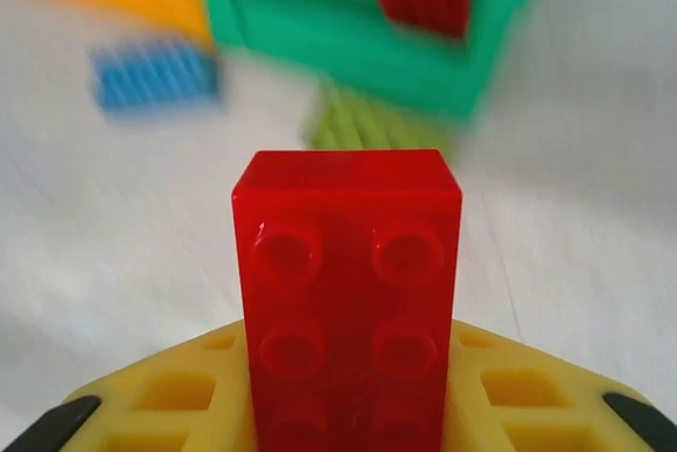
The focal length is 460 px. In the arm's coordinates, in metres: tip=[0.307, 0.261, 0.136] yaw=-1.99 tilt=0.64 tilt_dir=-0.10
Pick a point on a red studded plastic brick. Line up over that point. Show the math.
Red studded plastic brick: pixel (346, 277)
Spot straight below the gripper: (347, 345)
Gap right in the image ≈ 0.007 m
Gap up in the image ≈ 0.016 m
Image right, in the arm's axes = (cos(yaw), sin(yaw)) = (cos(-1.99), sin(-1.99)) = (-0.407, -0.913)
Image up, in the arm's axes = (-sin(yaw), cos(yaw)) = (0.913, -0.407)
Move = gap right × image right + gap up × image up = 0.007 × (-0.407, -0.913) + 0.016 × (0.913, -0.407) = (0.012, -0.013) m
Target = tip + move = (0.307, 0.261) + (0.012, -0.013) = (0.319, 0.248) m
Length of the move = √(0.012² + (-0.013)²) = 0.018 m
Lined up before moving (within 0.02 m)? 0.018 < 0.02, so yes
